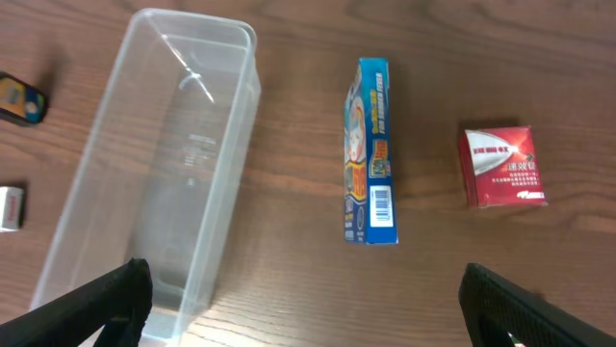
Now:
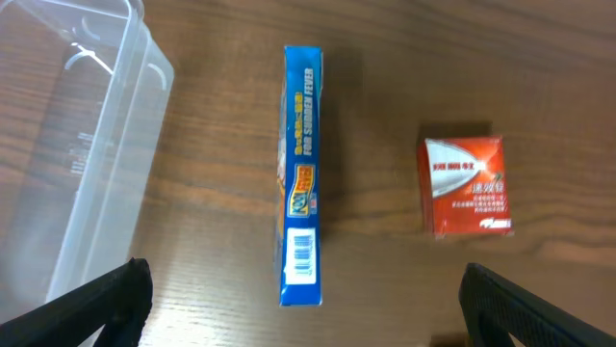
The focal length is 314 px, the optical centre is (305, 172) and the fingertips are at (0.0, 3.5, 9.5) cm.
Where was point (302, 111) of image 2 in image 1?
[376, 102]
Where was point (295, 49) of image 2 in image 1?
[367, 60]
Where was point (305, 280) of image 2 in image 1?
[385, 224]
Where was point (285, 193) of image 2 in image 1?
[365, 163]
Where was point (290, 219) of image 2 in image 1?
[371, 179]
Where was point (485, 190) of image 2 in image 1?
[519, 168]
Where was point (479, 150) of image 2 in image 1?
[512, 137]
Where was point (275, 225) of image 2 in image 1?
[346, 200]
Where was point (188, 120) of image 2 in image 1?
[272, 123]
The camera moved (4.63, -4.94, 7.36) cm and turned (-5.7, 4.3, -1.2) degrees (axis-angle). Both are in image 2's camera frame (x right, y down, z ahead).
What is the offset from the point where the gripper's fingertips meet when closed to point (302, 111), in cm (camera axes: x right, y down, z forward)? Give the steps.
Same point in image 1: (376, 102)
Lens distortion: small
Corrected for the turn = (376, 102) rotated by (5.7, -4.3, 1.2) degrees = (355, 71)
Disparity in x = 355 - 302 = 53 px
Pixels from centre = 355 - 305 = 50 px
Depth = (focal length * move right - pixels from centre * move ahead) / disparity = (314 * 4.63 - 50 * 7.36) / 53 = (1453.82 - 368) / 53 = 1085.82 / 53 = 20.5 cm
Right of the camera = (x - centre x) * depth / focal length = (302 - 305) * 20.5 / 314 = -0.2 cm
Down from the camera = (y - centre y) * depth / focal length = (111 - 172) * 20.5 / 314 = -4.0 cm
From the fingertips = (right, down, depth) - fingertips = (-0.2, -4.0, 20.5) - (0.0, 3.5, 9.5) = (-0.2, -7.5, 11.0) cm
Would closing now pinch that exact spot? no
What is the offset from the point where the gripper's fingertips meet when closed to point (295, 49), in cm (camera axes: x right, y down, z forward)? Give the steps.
Same point in image 1: (367, 60)
Lens distortion: small
Corrected for the turn = (367, 60) rotated by (5.7, -4.3, 1.2) degrees = (348, 26)
Disparity in x = 348 - 295 = 53 px
Pixels from centre = 348 - 305 = 43 px
Depth = (focal length * move right - pixels from centre * move ahead) / disparity = (314 * 4.63 - 43 * 7.36) / 53 = (1453.82 - 316.48) / 53 = 1137.34 / 53 = 21.5 cm
Right of the camera = (x - centre x) * depth / focal length = (295 - 305) * 21.5 / 314 = -0.7 cm
Down from the camera = (y - centre y) * depth / focal length = (49 - 172) * 21.5 / 314 = -8.4 cm
From the fingertips = (right, down, depth) - fingertips = (-0.7, -8.4, 21.5) - (0.0, 3.5, 9.5) = (-0.7, -11.9, 12.0) cm
Would closing now pinch that exact spot? no
